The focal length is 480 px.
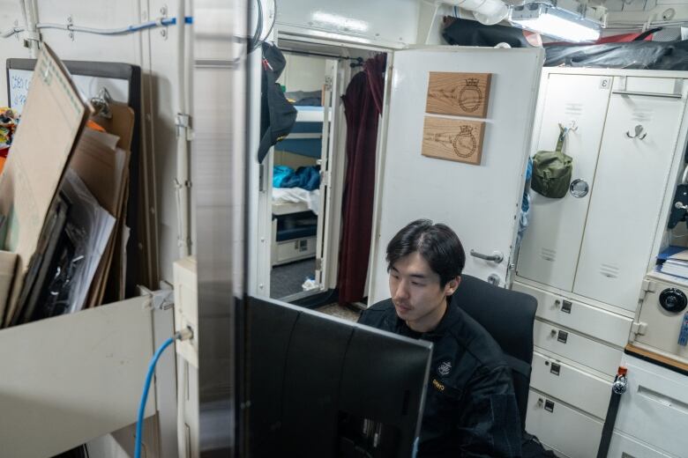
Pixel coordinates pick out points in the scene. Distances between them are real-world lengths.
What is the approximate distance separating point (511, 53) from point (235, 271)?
2.06 m

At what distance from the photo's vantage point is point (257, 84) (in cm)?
37

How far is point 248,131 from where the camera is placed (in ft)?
1.04

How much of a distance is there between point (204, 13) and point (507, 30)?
8.95ft

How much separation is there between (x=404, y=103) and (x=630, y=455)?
1908mm

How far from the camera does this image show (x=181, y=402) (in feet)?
3.39

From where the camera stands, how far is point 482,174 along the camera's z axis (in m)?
2.22

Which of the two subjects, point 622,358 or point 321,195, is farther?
point 321,195

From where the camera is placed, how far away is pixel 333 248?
3.58 m

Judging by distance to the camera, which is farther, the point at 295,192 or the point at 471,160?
the point at 295,192

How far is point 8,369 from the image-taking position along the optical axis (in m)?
0.83

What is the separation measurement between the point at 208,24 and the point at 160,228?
0.77 meters

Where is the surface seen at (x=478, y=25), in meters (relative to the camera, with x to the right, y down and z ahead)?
(0.76, -1.15, 2.69)

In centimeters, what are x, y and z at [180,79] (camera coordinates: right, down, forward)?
(-28, -26, 82)

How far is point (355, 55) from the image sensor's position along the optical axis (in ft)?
10.6

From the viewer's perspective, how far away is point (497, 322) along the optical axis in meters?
1.44

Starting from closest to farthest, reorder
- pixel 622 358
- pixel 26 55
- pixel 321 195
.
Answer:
pixel 26 55 → pixel 622 358 → pixel 321 195

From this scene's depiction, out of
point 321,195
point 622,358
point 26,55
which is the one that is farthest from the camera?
point 321,195

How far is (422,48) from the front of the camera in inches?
93.4

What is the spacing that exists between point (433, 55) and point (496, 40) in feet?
1.91

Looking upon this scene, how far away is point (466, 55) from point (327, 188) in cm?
151

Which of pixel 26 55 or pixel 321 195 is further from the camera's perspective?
pixel 321 195

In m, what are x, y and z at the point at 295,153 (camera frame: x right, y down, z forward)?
(-0.46, -0.73, 4.60)
